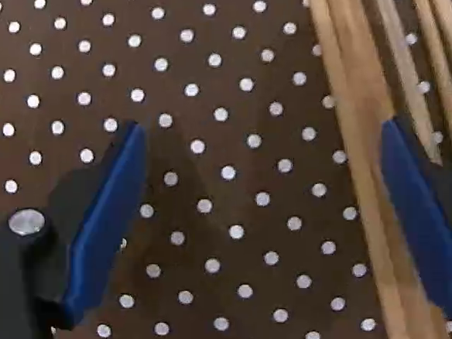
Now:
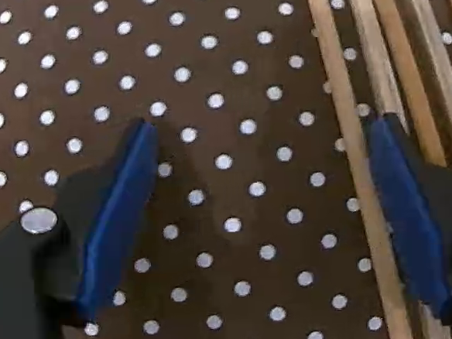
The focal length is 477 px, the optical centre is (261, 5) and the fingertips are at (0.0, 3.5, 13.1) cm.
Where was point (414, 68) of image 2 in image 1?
[379, 64]
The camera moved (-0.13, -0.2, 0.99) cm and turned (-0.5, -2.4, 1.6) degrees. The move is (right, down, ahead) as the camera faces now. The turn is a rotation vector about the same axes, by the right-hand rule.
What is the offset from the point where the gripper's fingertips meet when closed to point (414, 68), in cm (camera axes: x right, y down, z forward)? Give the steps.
Same point in image 1: (379, 64)
Lens distortion: too large to triangulate
Estimated depth ≈ 12.8 cm
Right of the camera ≈ 4.3 cm
Down from the camera ≈ 1.8 cm
Offset = (right, down, depth) - fingertips = (4.3, 1.8, 12.8) - (0.0, 3.5, 13.1) = (4.3, -1.7, -0.3) cm
If I closed now, would that point be between the fingertips? maybe
